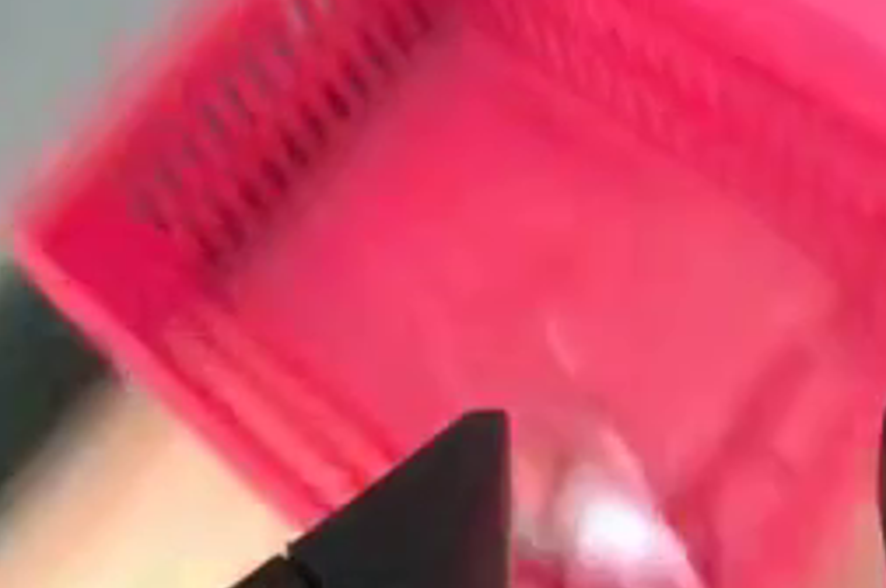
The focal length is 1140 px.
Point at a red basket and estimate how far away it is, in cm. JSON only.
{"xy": [453, 169], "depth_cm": 25.7}
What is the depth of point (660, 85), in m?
0.229
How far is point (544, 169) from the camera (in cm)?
25.4
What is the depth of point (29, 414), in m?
0.243
